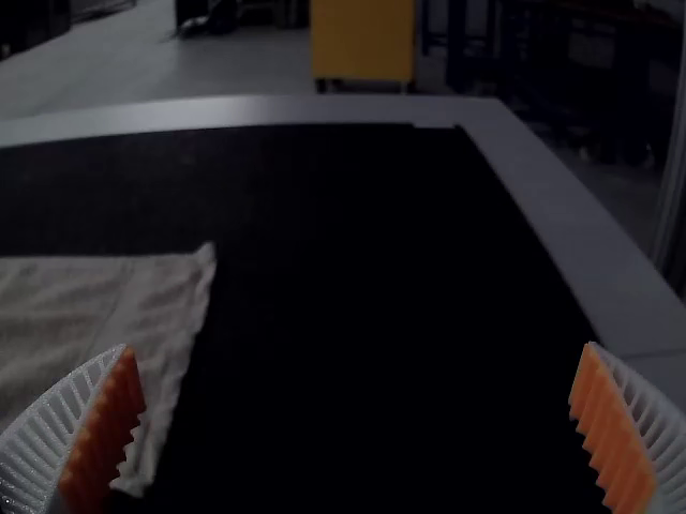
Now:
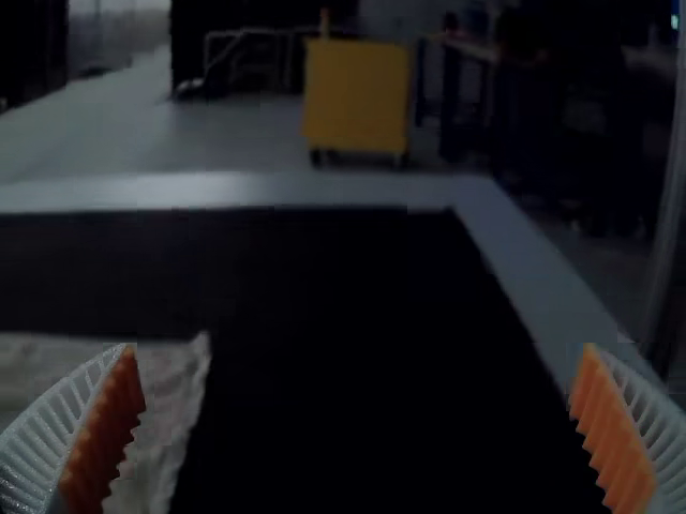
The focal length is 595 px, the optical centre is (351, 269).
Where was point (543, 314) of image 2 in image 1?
[554, 227]
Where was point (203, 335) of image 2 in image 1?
[207, 245]
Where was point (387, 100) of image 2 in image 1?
[393, 31]
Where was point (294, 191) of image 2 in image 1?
[301, 110]
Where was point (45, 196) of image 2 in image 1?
[50, 127]
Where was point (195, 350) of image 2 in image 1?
[199, 261]
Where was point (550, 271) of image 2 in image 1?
[560, 187]
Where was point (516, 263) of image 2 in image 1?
[525, 178]
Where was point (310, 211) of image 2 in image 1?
[317, 127]
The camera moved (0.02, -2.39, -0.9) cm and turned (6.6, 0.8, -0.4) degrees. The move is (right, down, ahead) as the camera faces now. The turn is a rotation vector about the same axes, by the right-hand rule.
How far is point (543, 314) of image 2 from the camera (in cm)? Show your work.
Match in image 1: (554, 227)
Lens distortion: too large to triangulate
Depth by eye ≈ 63.1 cm
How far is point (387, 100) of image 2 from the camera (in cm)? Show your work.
Match in image 1: (393, 31)
Lens distortion: too large to triangulate
Depth by eye ≈ 393.0 cm
